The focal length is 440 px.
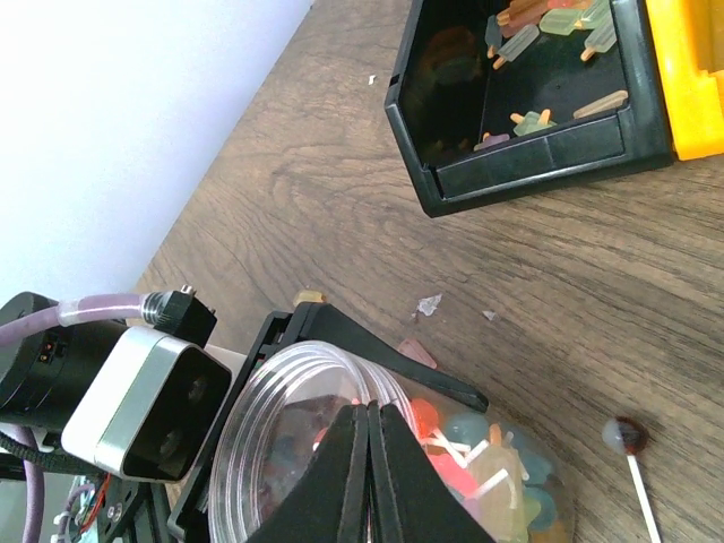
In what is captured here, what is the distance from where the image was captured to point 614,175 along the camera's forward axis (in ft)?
0.615

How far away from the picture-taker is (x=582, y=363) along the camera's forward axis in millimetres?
191

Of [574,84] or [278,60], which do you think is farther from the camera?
[278,60]

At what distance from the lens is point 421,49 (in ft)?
0.831

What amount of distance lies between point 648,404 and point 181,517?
0.614 feet

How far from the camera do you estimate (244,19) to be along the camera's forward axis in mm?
653

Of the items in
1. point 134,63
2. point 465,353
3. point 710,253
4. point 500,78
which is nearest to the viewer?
point 710,253

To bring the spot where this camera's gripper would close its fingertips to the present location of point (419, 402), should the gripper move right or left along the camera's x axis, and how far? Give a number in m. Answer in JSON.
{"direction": "right", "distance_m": 0.020}

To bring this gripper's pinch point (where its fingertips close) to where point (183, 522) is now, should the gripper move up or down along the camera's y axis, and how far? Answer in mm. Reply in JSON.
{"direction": "down", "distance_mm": 64}

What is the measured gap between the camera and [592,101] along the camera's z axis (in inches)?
9.44

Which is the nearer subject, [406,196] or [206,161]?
[406,196]

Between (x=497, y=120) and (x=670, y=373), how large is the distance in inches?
7.12

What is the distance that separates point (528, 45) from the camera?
294mm

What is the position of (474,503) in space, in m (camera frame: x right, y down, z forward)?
(0.036, 0.073, 0.138)

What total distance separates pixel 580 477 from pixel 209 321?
0.159 m

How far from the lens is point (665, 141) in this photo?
169 millimetres

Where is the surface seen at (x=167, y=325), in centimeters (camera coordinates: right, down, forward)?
(-6.6, 1.8, 15.0)

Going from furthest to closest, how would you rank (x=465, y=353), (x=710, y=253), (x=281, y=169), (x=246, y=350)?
(x=281, y=169) → (x=246, y=350) → (x=465, y=353) → (x=710, y=253)

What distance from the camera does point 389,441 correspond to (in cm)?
7.4

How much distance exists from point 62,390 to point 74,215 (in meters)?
0.540

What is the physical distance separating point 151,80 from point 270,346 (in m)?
0.578

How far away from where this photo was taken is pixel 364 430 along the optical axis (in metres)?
0.081

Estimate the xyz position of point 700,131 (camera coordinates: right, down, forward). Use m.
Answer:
(0.126, -0.051, 0.161)

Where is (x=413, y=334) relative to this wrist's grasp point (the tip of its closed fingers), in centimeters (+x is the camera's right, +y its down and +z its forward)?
(3.0, 0.3, 16.7)

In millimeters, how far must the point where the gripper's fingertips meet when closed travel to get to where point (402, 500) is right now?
38

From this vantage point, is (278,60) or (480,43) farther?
(278,60)

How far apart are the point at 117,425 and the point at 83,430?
0.011 m
